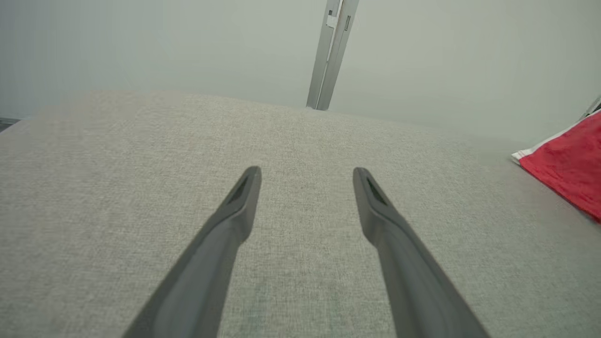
Q1. What depth would a depth sensor at the camera report for the grey vertical post at <335, 54> (cm)?
A1. It's about 63.0 cm away.

Q2. Could you check which is nearer to the camera, the spot at <405, 205> or the spot at <503, 86>?
A2. The spot at <405, 205> is closer.

Q3. Of the spot at <532, 33> and the spot at <269, 218>, which one is farther from the camera?
A3. The spot at <532, 33>, by depth.

Q4. How long would a straight line from the spot at <532, 33> to the grey vertical post at <335, 54> be (cm)?
A4. It's about 56.9 cm.

Q5. What's the 3D distance the spot at <269, 218> to the spot at <405, 205> (cm)?
A5. Close to 14.0 cm.

Q6. What is the Euclidean distance between the spot at <502, 34> and the spot at <503, 86> (cm)?
A6. 16.9 cm

Q7. Please tell me the depth of the spot at <103, 13> as seen from the camera. (Unit: cm)
A7. It's 54.3 cm away.

Q8. need distance the spot at <103, 13> to the spot at <414, 85>
(Unit: cm)
A8. 87.1 cm or so.

